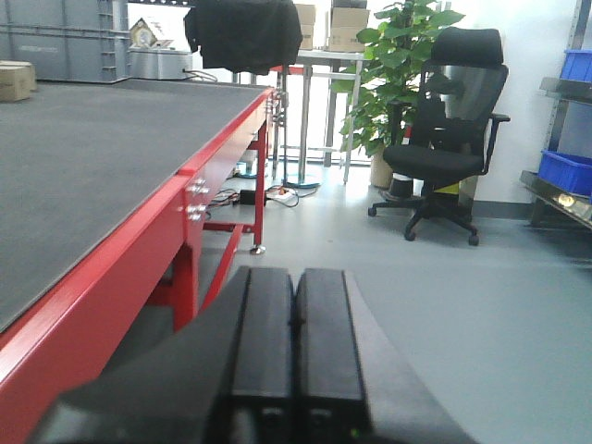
| depth of the brown cardboard box @ x=16, y=80 | 1.11 meters |
| depth to the point at x=283, y=21 | 2.36 meters |
| the point at x=357, y=228 range from camera | 2.80 meters |
| the point at x=346, y=43 / the brown cardboard box @ x=16, y=80 distance | 2.67 meters |
| camera proximity the point at x=405, y=224 vs the point at x=582, y=311 | the point at x=582, y=311 |
| nearer of the point at x=472, y=118 and the point at x=132, y=80 | the point at x=132, y=80 |
| the point at x=346, y=43 observed depth | 3.38 meters |
